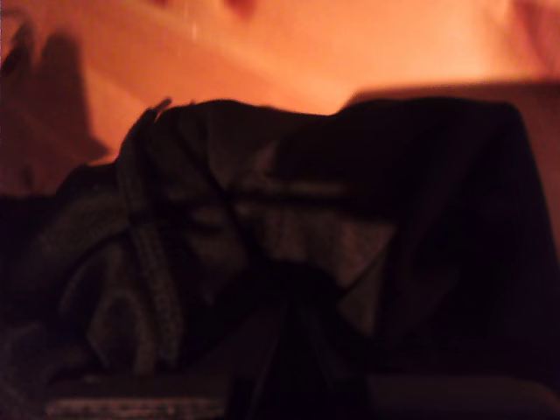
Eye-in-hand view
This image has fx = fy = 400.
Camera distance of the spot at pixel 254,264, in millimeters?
144 mm
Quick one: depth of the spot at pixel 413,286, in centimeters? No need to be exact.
12 cm
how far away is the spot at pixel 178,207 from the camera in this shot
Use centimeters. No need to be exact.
16 cm
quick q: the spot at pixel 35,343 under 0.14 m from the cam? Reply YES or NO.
NO
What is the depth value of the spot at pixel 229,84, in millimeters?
170 mm
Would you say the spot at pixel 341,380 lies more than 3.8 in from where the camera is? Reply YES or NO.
NO
